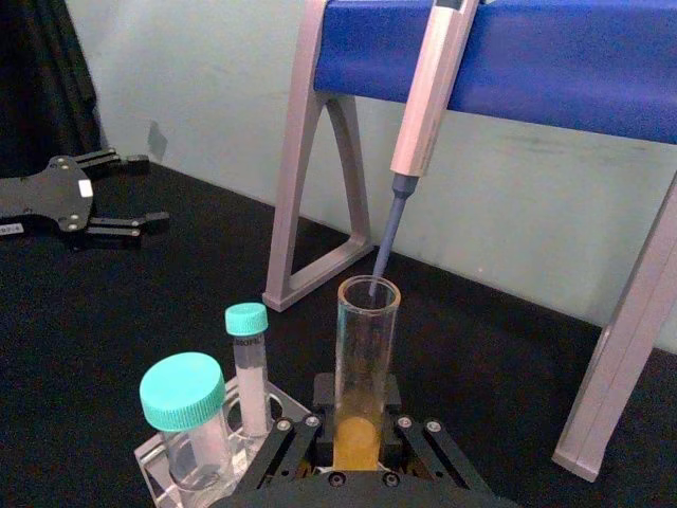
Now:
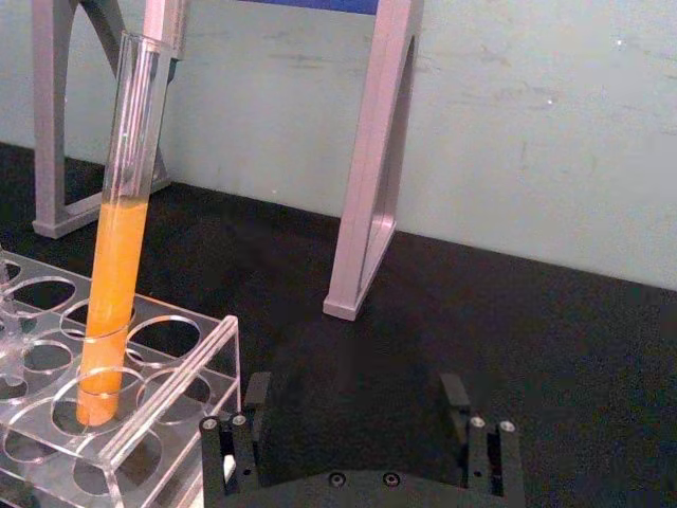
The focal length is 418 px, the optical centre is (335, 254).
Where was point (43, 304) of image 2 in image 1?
hidden
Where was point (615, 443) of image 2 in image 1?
out of view
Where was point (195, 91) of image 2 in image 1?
hidden
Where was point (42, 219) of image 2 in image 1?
[271, 293]
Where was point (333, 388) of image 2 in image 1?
out of view
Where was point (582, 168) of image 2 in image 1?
out of view
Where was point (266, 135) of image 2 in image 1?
[480, 214]
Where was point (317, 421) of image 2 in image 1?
out of view
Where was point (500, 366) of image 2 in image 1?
out of view
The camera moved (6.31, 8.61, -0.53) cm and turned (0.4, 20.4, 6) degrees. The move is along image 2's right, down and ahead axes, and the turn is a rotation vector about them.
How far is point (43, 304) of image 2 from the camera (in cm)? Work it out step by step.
Same point in image 1: hidden, so can't triangulate
Depth by eye ≈ 29.3 cm
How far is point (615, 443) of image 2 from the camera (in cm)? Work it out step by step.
Same point in image 1: out of view, so can't triangulate
Depth by eye ≈ 24.0 cm
